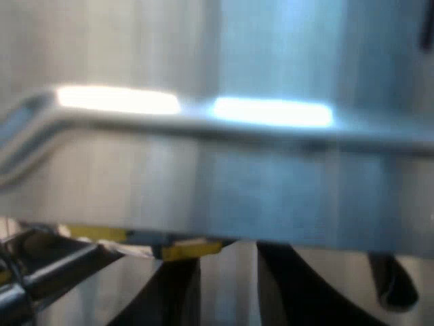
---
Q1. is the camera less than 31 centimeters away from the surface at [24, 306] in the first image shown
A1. Yes

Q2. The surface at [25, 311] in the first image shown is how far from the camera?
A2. Somewhere near 20.3 centimeters.

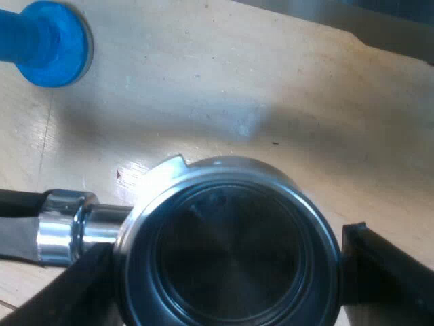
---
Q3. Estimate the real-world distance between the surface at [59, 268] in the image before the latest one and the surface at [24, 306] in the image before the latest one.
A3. I get 2.5 centimeters.

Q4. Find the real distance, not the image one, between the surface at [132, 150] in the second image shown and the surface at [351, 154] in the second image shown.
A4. The distance is about 13.5 centimeters.

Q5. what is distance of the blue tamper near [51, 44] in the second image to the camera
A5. The camera is 23.6 centimeters from the blue tamper near [51, 44] in the second image.

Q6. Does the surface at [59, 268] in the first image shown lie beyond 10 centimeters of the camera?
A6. Yes

